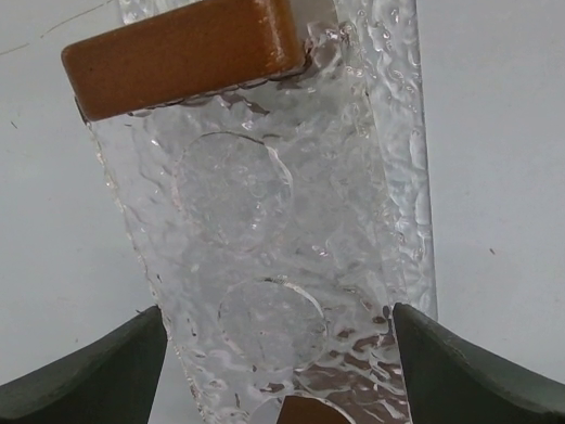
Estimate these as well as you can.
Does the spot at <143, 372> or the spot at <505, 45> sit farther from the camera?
I think the spot at <505, 45>.
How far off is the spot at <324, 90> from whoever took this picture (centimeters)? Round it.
Estimated at 10 cm.
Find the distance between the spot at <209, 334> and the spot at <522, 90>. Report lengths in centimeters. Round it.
Somewhere around 12 cm.
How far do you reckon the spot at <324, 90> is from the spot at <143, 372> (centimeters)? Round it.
roughly 7 cm
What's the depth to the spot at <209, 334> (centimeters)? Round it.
Depth: 13 cm.
